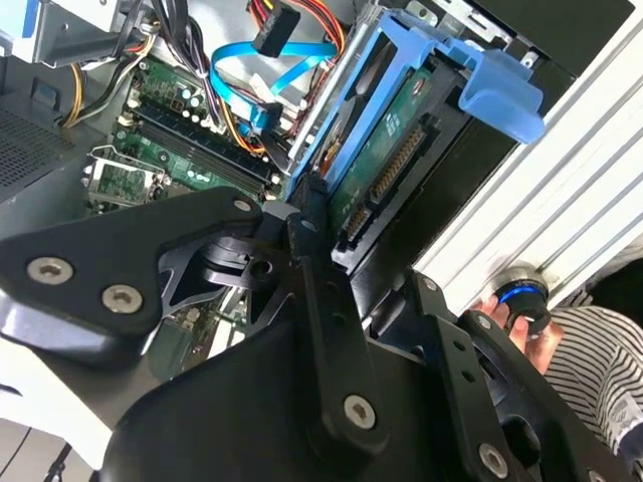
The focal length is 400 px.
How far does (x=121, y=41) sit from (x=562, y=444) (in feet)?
1.086

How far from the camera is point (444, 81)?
0.366 ft

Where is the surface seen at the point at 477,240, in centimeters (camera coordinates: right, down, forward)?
(18.1, 0.2, 45.5)

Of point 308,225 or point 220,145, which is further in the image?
point 220,145

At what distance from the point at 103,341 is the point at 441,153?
0.099m

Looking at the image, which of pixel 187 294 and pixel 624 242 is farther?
pixel 624 242

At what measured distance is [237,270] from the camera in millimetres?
107

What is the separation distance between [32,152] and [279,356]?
348 millimetres

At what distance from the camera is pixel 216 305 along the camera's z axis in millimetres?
483

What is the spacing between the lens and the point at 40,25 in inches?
8.23

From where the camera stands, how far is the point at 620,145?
1.279ft

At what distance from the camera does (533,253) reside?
0.459 meters

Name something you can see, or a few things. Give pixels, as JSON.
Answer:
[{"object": "disk", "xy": [387, 151]}]

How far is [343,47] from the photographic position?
0.268 m

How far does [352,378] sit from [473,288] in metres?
0.462

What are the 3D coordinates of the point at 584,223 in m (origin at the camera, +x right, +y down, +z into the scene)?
(0.292, -0.017, 0.436)

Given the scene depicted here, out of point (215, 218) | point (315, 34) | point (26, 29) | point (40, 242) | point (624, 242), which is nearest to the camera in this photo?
point (40, 242)

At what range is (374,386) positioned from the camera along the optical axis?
70mm
